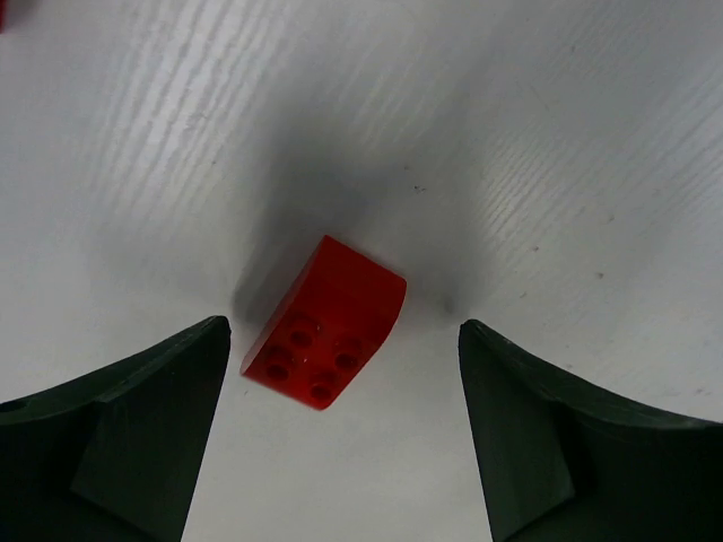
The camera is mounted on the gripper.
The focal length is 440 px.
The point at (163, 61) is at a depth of 118 millimetres.
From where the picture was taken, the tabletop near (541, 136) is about 125 millimetres away.
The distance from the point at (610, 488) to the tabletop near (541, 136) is 96 millimetres.
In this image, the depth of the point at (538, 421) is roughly 84 millimetres.
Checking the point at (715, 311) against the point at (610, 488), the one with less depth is the point at (610, 488).
